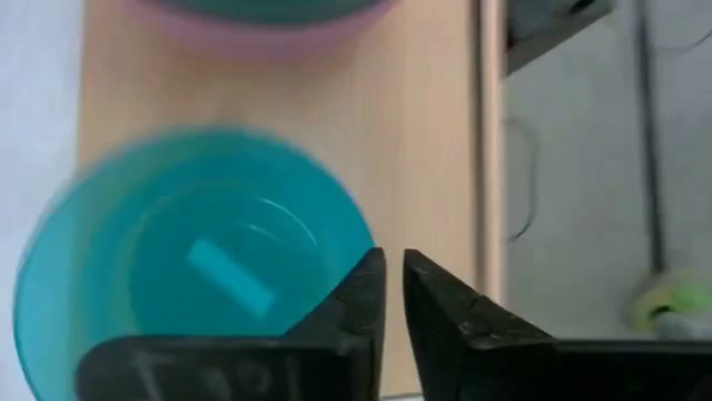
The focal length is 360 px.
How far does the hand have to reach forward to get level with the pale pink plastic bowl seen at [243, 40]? ~10.7 centimetres
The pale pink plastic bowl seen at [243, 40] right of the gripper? nope
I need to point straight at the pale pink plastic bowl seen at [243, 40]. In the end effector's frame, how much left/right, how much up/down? left 7.1 centimetres, up 6.9 centimetres
